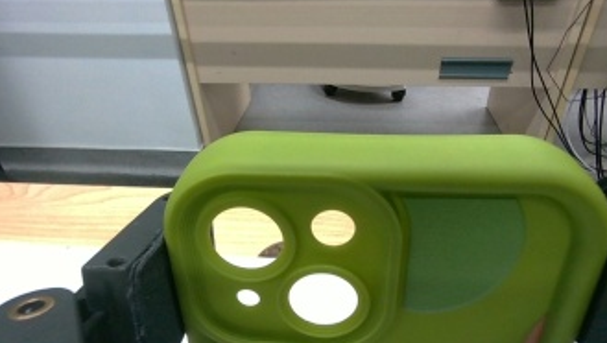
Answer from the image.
the green case @ (382, 266) distance from lens:
7.3 cm.
the spot at pixel (600, 70) depth value:
113.1 cm.
camera-to-spot at pixel (96, 63) distance:
133.1 cm.
